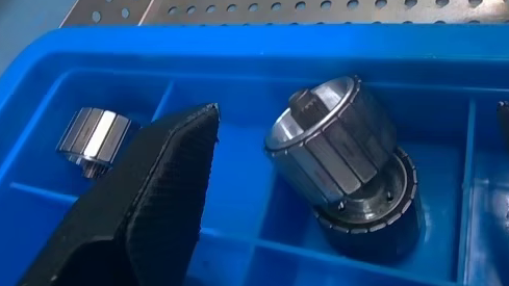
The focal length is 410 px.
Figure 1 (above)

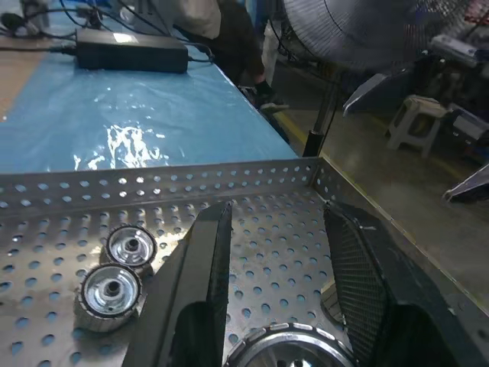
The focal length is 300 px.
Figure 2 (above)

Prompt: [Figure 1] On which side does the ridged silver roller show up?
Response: right

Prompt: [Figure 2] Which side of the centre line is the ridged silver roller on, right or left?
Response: left

